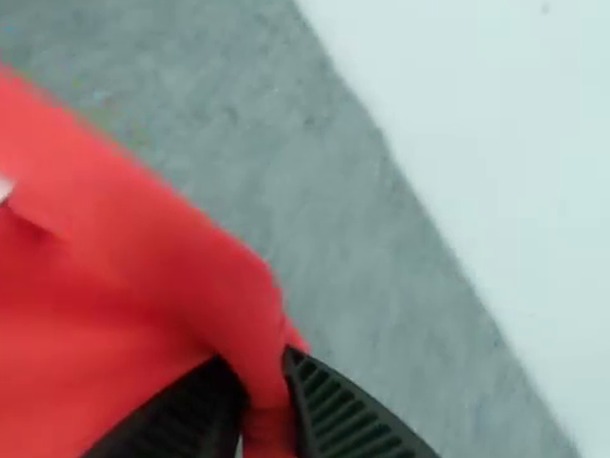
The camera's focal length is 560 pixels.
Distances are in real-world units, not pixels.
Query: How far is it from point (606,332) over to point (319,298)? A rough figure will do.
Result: About 243 millimetres
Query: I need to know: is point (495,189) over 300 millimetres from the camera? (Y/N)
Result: Y
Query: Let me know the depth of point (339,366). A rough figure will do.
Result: About 350 millimetres
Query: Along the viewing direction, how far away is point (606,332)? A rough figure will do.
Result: About 432 millimetres
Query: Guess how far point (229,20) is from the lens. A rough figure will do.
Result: About 318 millimetres
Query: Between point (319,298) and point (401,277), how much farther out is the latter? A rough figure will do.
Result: About 58 millimetres
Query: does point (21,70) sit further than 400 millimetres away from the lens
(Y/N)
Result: N
